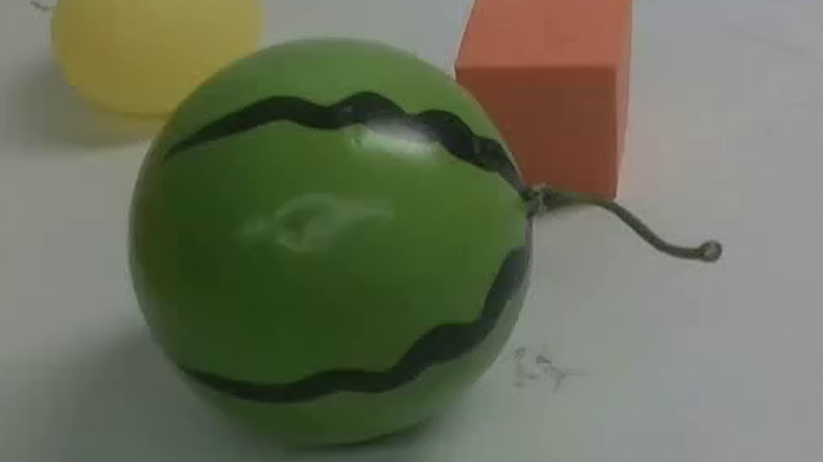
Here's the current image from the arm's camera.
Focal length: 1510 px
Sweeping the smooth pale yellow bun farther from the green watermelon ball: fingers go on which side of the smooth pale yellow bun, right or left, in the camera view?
Right.
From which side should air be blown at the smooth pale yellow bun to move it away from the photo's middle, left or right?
Right.
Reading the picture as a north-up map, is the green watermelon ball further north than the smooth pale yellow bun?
No.
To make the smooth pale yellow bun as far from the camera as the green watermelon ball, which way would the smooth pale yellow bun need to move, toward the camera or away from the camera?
Toward the camera.
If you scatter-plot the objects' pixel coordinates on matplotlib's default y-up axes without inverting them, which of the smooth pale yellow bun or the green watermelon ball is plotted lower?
The smooth pale yellow bun.
